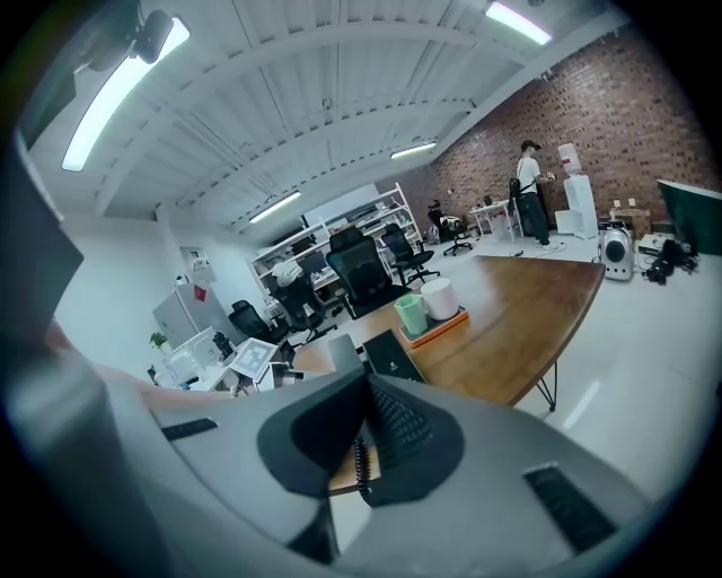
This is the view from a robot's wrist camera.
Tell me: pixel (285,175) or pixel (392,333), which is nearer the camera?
pixel (392,333)
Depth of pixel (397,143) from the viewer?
2965 millimetres
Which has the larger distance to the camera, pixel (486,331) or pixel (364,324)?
pixel (364,324)
